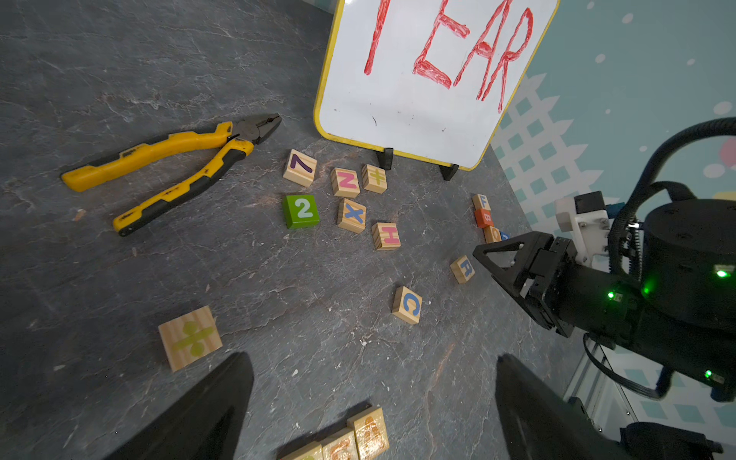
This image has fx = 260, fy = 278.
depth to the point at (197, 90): 25.8 centimetres
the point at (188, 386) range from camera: 17.4 centimetres
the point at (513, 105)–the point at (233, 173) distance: 68.3 centimetres
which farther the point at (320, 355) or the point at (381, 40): the point at (381, 40)
